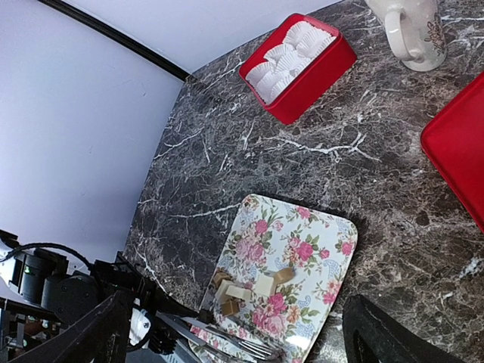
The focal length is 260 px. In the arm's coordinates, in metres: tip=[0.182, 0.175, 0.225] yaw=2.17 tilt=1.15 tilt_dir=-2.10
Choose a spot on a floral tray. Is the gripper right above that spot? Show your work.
Floral tray: at (276, 234)
Where the gripper would land: (380, 301)
Offset right in the image: about -0.135 m
Offset up in the image: about 0.116 m
Image right, in the arm's axes = (cos(yaw), sin(yaw)) = (cos(2.17), sin(2.17)) = (-0.564, 0.826)
Image up, in the arm's axes = (-sin(yaw), cos(yaw)) = (-0.826, -0.564)
Move = offset right * image right + offset up * image up = -0.135 * (-0.564, 0.826) + 0.116 * (-0.826, -0.564) = (-0.020, -0.177) m
Goal = tip + move = (0.182, 0.175) + (-0.020, -0.177) = (0.162, -0.002) m
Length of the move = sqrt((-0.020)^2 + (-0.177)^2) = 0.178 m
Lined up (within 0.02 m)? 0.178 >= 0.02, so no
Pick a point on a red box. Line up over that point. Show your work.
Red box: at (336, 60)
Where the gripper would land: (380, 301)
Offset right in the image: about 0.039 m, after correcting for the viewing angle (in raw pixels, the point is left of the landing spot)
Offset up in the image: about 0.344 m
Image right, in the arm's axes = (cos(yaw), sin(yaw)) = (cos(2.17), sin(2.17)) = (-0.564, 0.826)
Image up, in the arm's axes = (-sin(yaw), cos(yaw)) = (-0.826, -0.564)
Move = offset right * image right + offset up * image up = 0.039 * (-0.564, 0.826) + 0.344 * (-0.826, -0.564) = (-0.306, -0.162) m
Goal = tip + move = (0.182, 0.175) + (-0.306, -0.162) = (-0.124, 0.013) m
Length of the move = sqrt((-0.306)^2 + (-0.162)^2) = 0.346 m
Already lined up (within 0.02 m)? 0.346 >= 0.02, so no
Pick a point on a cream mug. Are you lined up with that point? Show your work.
Cream mug: at (412, 23)
Where the gripper would land: (380, 301)
Offset right in the image: about 0.154 m
Offset up in the image: about 0.252 m
Image right, in the arm's axes = (cos(yaw), sin(yaw)) = (cos(2.17), sin(2.17)) = (-0.564, 0.826)
Image up, in the arm's axes = (-sin(yaw), cos(yaw)) = (-0.826, -0.564)
Move = offset right * image right + offset up * image up = 0.154 * (-0.564, 0.826) + 0.252 * (-0.826, -0.564) = (-0.295, -0.015) m
Goal = tip + move = (0.182, 0.175) + (-0.295, -0.015) = (-0.113, 0.160) m
Length of the move = sqrt((-0.295)^2 + (-0.015)^2) = 0.295 m
Lined up (within 0.02 m)? 0.295 >= 0.02, so no
